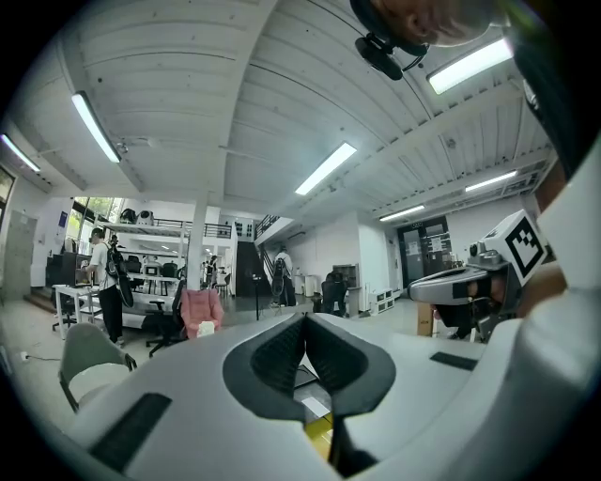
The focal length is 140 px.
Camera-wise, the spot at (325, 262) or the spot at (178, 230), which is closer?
The spot at (178, 230)
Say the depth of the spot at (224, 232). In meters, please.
~7.41 m
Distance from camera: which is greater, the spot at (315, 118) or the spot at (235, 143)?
The spot at (235, 143)
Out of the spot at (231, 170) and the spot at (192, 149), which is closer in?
The spot at (192, 149)
